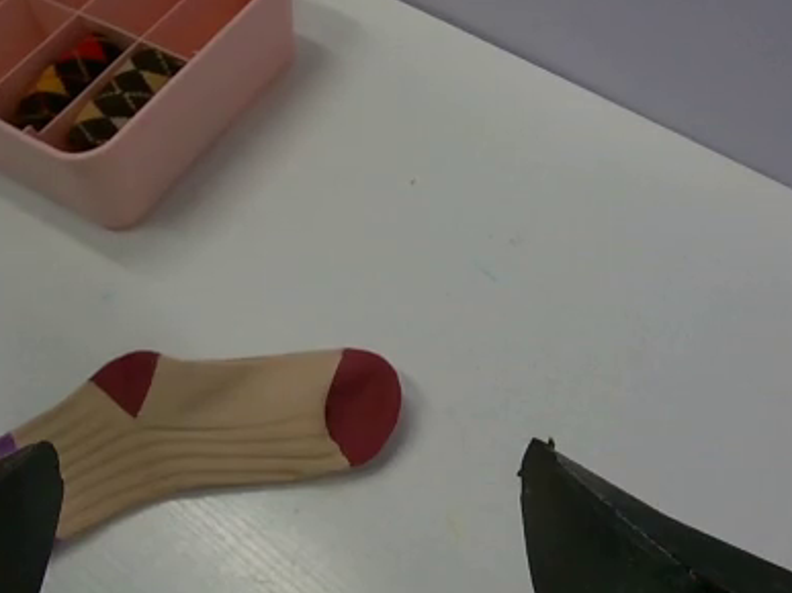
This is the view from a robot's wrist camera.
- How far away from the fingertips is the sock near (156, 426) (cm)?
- 33.1 cm.
